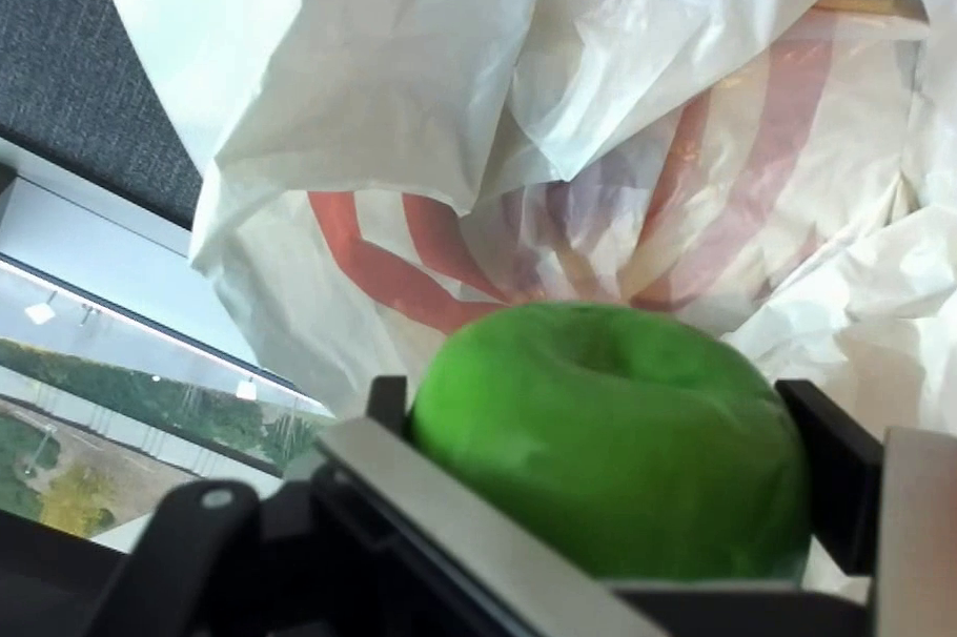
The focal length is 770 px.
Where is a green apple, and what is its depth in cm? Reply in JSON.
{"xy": [606, 422], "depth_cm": 11.6}
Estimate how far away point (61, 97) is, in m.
1.098
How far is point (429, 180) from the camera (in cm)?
27.8
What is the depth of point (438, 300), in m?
0.331
